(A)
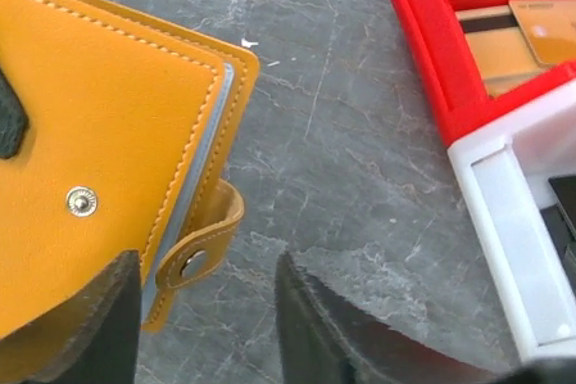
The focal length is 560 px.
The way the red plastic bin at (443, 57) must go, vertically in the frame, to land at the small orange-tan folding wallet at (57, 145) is down.
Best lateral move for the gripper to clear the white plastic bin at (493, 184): left.
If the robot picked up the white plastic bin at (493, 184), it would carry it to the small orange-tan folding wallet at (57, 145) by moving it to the left in the frame.
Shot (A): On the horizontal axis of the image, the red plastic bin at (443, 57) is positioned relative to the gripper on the right.
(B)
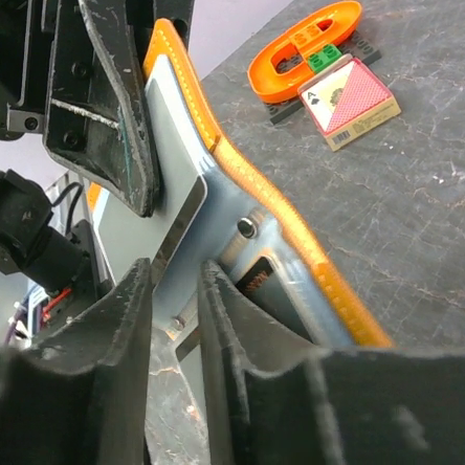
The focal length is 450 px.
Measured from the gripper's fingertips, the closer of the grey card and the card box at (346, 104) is the grey card.
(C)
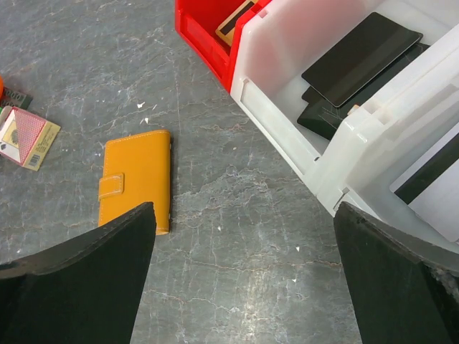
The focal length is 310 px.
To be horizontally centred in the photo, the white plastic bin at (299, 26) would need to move left.
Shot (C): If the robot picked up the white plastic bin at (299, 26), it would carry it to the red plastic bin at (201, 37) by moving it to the left in the frame.
